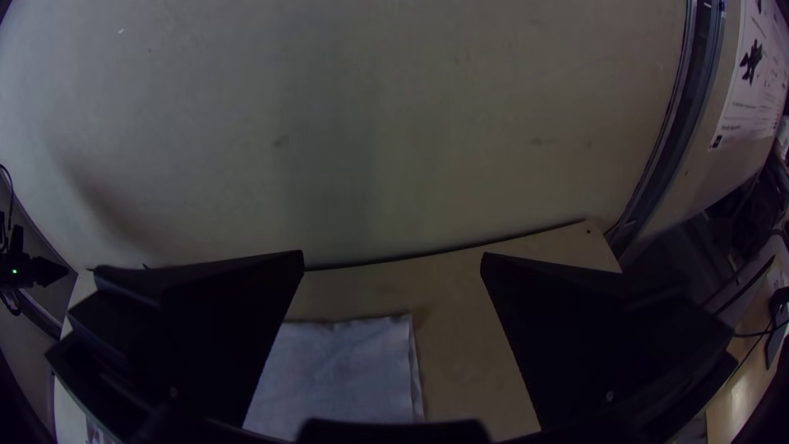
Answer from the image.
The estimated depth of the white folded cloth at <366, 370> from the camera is 26 centimetres.
